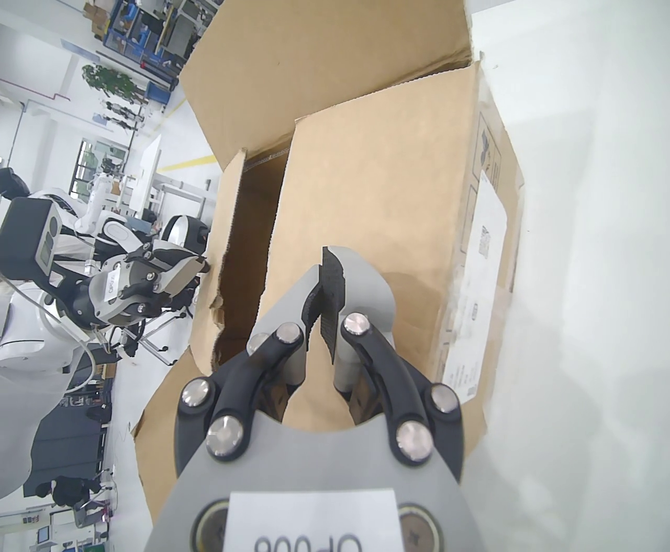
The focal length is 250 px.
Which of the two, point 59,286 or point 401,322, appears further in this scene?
point 59,286

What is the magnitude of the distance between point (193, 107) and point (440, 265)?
34.1 centimetres

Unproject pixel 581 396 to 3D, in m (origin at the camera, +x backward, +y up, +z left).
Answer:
(-0.169, -0.098, -0.193)

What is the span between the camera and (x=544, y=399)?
0.185 meters

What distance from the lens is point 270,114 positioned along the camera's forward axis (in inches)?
8.31

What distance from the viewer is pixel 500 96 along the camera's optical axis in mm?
244

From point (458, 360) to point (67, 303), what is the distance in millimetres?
366

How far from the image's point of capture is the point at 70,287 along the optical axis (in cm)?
25.5

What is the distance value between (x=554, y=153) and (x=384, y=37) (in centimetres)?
19.1

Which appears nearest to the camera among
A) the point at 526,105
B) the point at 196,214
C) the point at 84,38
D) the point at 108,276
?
the point at 526,105

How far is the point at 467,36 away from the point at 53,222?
334mm

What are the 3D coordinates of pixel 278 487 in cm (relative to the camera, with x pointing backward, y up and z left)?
(-5.2, -4.8, 1.0)

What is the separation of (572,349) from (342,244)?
0.202 m

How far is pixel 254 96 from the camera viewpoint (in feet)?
0.702

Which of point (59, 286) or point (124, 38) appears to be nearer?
point (59, 286)

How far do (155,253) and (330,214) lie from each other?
0.679ft

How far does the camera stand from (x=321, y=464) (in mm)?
55

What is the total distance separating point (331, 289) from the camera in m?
0.107

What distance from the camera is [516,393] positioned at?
0.656 feet

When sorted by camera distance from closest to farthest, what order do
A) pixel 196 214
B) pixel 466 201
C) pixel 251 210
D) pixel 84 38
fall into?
pixel 466 201 < pixel 251 210 < pixel 196 214 < pixel 84 38

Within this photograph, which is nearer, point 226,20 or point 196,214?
point 226,20

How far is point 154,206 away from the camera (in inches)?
147.48

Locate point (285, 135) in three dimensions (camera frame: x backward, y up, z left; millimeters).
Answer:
(-214, 113, 35)
